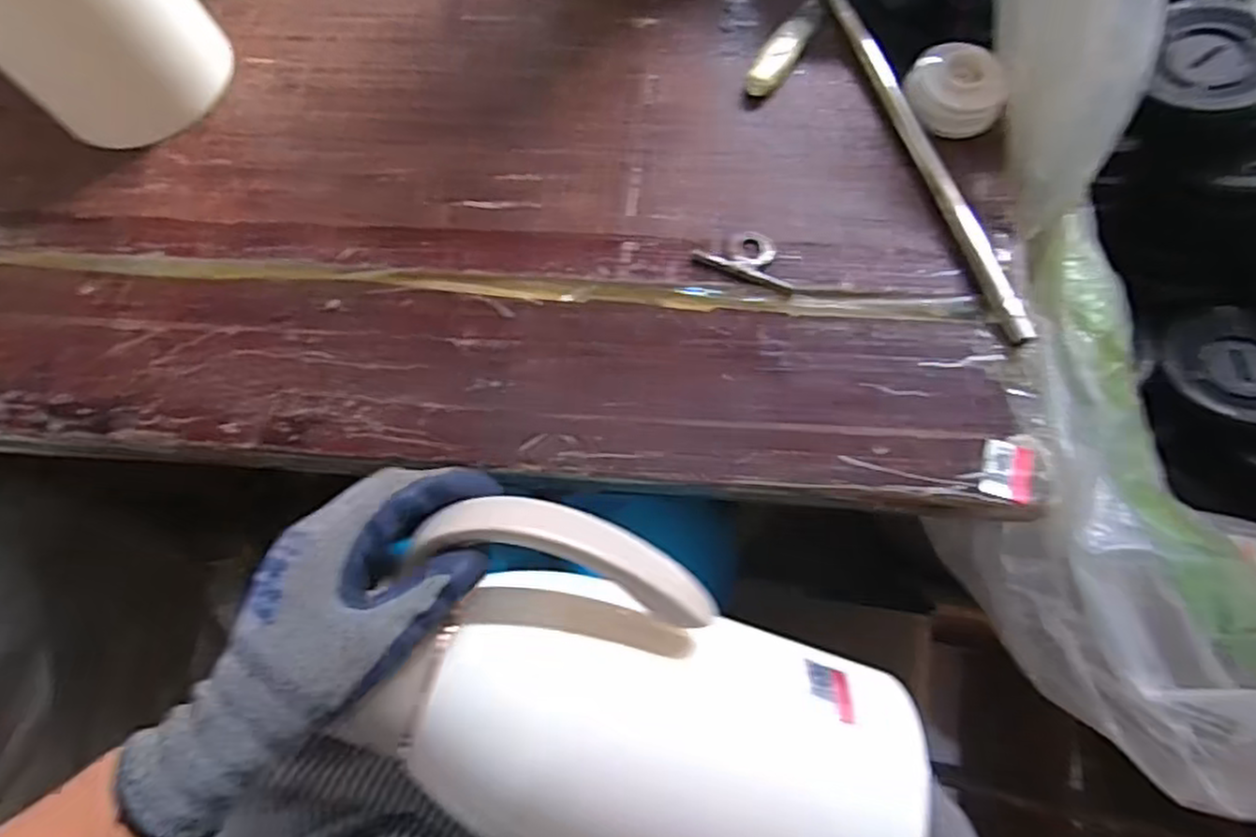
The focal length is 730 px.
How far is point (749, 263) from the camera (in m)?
0.500
